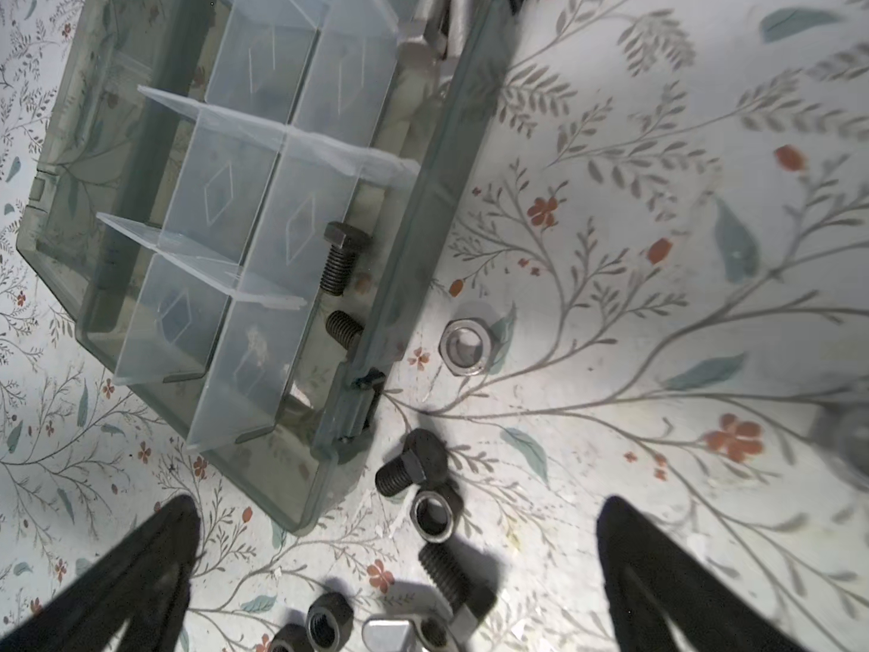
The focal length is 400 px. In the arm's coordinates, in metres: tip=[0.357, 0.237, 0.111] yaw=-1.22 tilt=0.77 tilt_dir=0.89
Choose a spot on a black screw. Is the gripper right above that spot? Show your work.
Black screw: pixel (345, 236)
Spot straight below the gripper: (492, 443)
Offset right in the picture ≈ -0.061 m
Offset up in the picture ≈ 0.092 m
Picture right, in the arm's axes = (cos(yaw), sin(yaw)) = (cos(-1.22), sin(-1.22)) = (0.344, -0.939)
Picture up, in the arm's axes = (-sin(yaw), cos(yaw)) = (0.939, 0.344)
Move = offset right × picture right + offset up × picture up = -0.061 × (0.344, -0.939) + 0.092 × (0.939, 0.344) = (0.065, 0.089) m
New position = tip + move = (0.357, 0.237) + (0.065, 0.089) = (0.422, 0.326) m
Length of the move = √(0.065² + 0.089²) = 0.110 m
Lined up (within 0.02 m)? 0.110 ≥ 0.02, so no
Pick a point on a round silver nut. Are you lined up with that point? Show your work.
Round silver nut: pixel (464, 344)
Spot straight below the gripper: (492, 443)
Offset right in the picture ≈ -0.010 m
Offset up in the picture ≈ 0.042 m
Picture right, in the arm's axes = (cos(yaw), sin(yaw)) = (cos(-1.22), sin(-1.22)) = (0.344, -0.939)
Picture up, in the arm's axes = (-sin(yaw), cos(yaw)) = (0.939, 0.344)
Move = offset right × picture right + offset up × picture up = -0.010 × (0.344, -0.939) + 0.042 × (0.939, 0.344) = (0.036, 0.024) m
New position = tip + move = (0.357, 0.237) + (0.036, 0.024) = (0.393, 0.261) m
Length of the move = √(0.036² + 0.024²) = 0.043 m
Lined up (within 0.02 m)? 0.043 ≥ 0.02, so no
